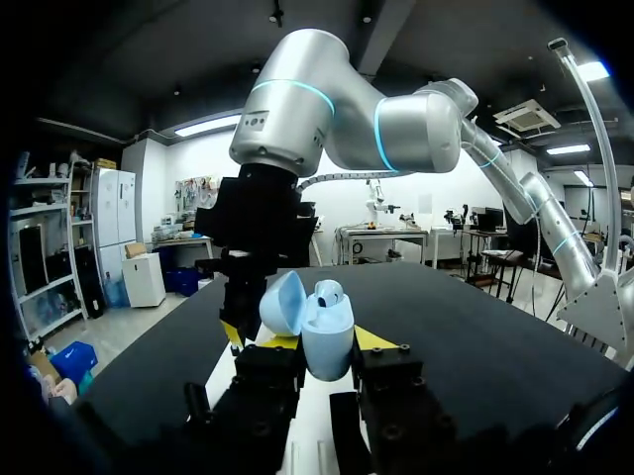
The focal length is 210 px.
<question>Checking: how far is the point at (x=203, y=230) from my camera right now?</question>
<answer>about 18.2 cm</answer>
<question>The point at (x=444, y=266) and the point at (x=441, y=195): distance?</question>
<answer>about 122.2 cm</answer>
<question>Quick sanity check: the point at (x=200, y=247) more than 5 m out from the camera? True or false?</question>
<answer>false</answer>
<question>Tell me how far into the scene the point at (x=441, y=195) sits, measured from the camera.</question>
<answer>about 306.1 cm</answer>
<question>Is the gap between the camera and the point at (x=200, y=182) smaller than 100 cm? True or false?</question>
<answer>false</answer>
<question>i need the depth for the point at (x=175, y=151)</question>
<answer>about 269.9 cm</answer>
